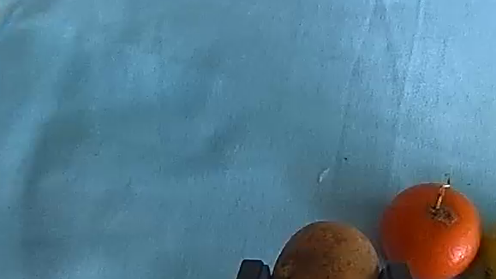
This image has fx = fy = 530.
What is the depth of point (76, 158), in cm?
17.8
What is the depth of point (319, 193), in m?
0.196
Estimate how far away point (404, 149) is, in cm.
21.6
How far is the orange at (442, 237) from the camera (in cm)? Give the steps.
True size ≈ 3.5 cm
Edges: (390, 202), (473, 259)
Apparent size = √((473 − 390)² + (259 − 202)²) = 101 px
Depth = focal length × true size ÷ apparent size = 530 × 3.5 ÷ 101 = 18.4 cm
